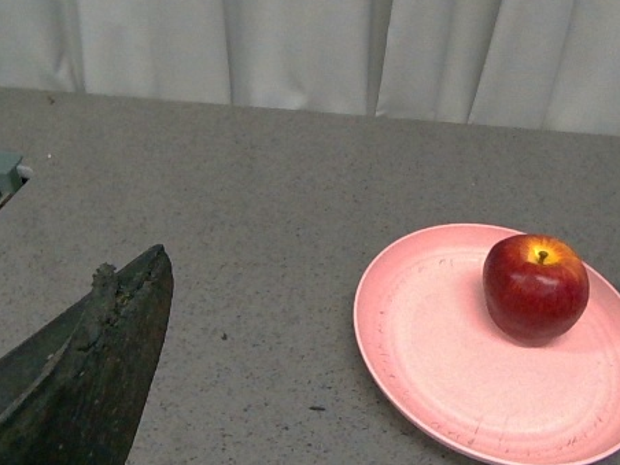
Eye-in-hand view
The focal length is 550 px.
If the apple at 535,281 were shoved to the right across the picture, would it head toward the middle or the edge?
the edge
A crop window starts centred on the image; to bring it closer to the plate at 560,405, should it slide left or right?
right
